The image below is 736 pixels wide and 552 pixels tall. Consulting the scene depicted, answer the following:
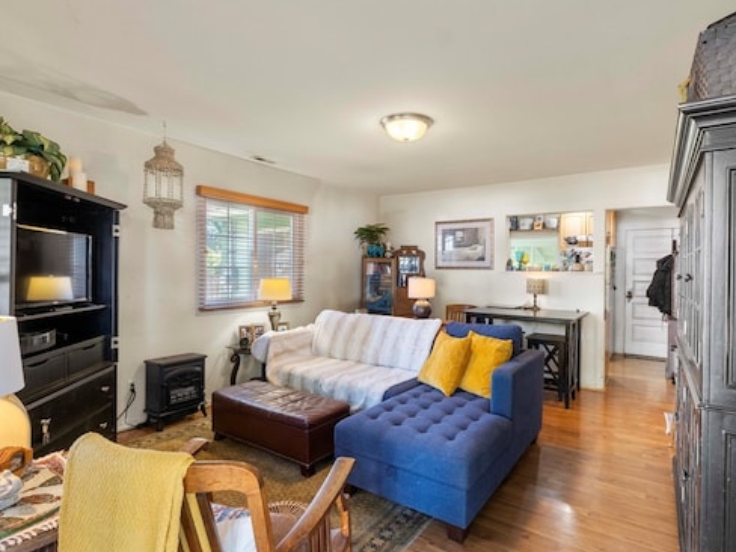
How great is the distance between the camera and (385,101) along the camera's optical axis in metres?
2.67

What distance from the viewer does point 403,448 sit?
2141mm

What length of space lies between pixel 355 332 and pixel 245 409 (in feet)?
4.13

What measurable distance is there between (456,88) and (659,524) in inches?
105

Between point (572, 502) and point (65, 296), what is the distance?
3.31 metres

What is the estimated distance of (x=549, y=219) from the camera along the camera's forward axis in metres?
5.02

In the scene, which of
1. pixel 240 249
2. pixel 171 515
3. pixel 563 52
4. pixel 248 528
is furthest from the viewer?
pixel 240 249

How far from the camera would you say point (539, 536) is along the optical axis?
201 cm

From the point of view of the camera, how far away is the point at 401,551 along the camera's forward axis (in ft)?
6.36

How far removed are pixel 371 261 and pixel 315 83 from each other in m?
3.35

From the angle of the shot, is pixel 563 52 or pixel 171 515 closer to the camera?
pixel 171 515

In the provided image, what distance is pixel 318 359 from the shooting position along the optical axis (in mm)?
3830

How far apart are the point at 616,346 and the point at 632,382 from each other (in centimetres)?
160

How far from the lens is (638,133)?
3175 millimetres

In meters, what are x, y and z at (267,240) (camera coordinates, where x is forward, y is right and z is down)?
(4.63, -1.11, -0.39)

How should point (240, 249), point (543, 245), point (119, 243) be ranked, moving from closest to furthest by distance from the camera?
point (119, 243) → point (240, 249) → point (543, 245)

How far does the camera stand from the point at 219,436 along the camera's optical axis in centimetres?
323

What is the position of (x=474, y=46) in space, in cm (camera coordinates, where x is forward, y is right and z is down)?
(198, 52, -112)

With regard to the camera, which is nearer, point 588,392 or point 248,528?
point 248,528

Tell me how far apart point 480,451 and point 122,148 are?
343 centimetres

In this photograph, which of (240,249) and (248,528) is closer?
(248,528)

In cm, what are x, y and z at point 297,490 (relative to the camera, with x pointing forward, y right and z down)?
(247, -41, 129)

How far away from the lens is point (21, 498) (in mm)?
1205
